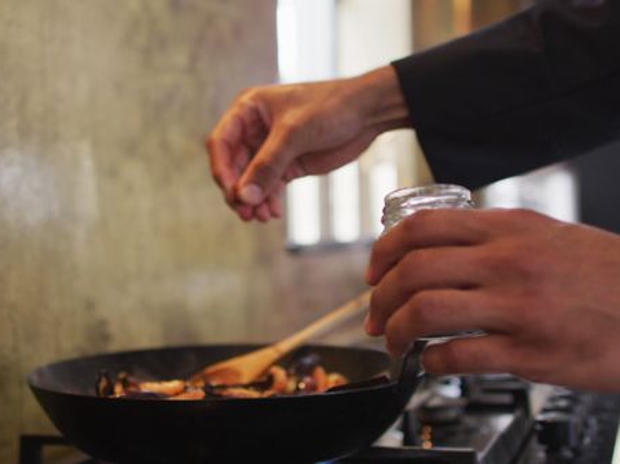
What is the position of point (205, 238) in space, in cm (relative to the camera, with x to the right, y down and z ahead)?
(-18, 1, 158)

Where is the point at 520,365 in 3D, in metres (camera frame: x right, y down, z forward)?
(0.12, 0.08, 0.52)

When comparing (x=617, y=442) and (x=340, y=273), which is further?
(x=340, y=273)

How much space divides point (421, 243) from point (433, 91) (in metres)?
0.53

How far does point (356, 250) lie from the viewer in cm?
242

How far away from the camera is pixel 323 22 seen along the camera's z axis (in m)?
2.48

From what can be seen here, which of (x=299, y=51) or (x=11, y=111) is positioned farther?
(x=299, y=51)

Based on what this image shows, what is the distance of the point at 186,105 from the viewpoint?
1528 millimetres

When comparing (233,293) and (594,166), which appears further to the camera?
(594,166)

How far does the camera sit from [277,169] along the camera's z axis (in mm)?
1015

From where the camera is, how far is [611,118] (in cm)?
106

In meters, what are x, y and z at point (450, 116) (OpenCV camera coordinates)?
(0.16, -0.14, 1.05)

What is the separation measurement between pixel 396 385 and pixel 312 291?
50.7 inches

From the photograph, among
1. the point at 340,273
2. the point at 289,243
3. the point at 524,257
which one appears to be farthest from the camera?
the point at 340,273

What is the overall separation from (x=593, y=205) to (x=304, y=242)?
8.53ft

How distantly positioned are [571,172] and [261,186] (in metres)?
3.61

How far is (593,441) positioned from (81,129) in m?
0.81

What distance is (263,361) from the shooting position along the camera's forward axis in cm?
115

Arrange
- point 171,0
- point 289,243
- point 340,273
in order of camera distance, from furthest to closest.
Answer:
point 340,273 > point 289,243 > point 171,0

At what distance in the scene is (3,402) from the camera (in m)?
1.11

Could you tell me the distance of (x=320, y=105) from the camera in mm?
1022

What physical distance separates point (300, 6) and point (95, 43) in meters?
1.21

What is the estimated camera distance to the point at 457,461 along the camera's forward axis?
2.89 feet
